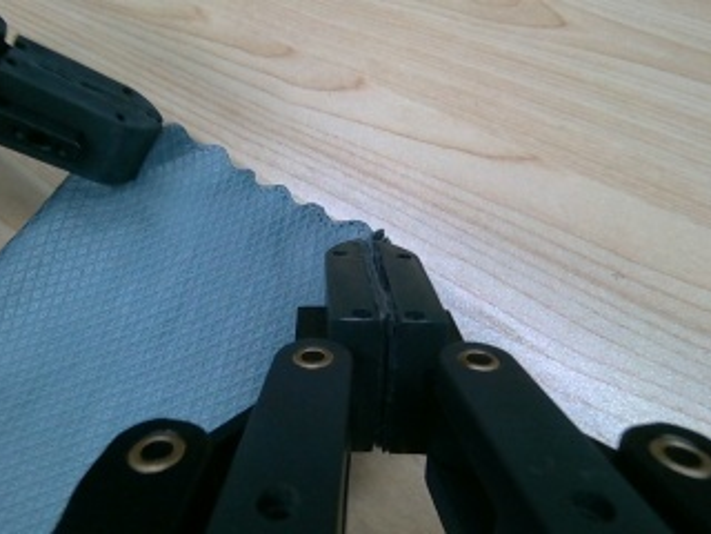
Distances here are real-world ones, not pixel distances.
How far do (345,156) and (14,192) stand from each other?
116mm

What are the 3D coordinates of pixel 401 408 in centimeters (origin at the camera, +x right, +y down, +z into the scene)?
(0.7, 2.3, 7.9)

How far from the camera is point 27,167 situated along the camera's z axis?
0.166 metres

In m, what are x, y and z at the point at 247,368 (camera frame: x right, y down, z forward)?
(-0.025, 0.023, 0.109)

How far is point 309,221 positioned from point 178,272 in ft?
0.123

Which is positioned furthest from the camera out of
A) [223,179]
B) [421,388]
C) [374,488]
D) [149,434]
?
[223,179]

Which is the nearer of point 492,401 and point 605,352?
point 492,401

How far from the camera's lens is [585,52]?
6.75 inches

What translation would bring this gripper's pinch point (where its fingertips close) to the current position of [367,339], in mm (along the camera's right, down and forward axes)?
(0, 5, -35)

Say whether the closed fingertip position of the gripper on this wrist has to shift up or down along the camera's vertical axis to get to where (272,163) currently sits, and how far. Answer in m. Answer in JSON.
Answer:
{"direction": "up", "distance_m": 0.041}

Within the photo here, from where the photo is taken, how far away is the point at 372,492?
0.111 metres

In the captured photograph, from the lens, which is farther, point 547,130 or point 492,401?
point 547,130

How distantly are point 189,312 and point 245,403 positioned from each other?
0.030 metres

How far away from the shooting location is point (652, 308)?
0.128m

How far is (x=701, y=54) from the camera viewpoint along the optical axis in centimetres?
16.7

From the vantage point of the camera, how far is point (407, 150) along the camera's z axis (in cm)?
15.7

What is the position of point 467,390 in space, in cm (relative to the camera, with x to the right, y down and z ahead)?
(1.5, 1.6, 6.5)

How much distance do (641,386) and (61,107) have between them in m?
0.159

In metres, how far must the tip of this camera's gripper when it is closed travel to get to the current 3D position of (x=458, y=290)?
0.033

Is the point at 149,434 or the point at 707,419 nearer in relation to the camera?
the point at 149,434

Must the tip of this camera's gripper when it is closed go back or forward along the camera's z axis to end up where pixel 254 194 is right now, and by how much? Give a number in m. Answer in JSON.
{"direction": "forward", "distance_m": 0.022}

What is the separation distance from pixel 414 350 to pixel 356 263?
0.079ft

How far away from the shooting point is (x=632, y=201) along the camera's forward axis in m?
0.143

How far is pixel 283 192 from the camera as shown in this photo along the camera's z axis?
136 mm

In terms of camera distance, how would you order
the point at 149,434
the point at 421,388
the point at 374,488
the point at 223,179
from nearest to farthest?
the point at 149,434 → the point at 421,388 → the point at 374,488 → the point at 223,179

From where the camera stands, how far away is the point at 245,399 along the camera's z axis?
104 millimetres

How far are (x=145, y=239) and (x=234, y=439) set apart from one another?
3.47 inches
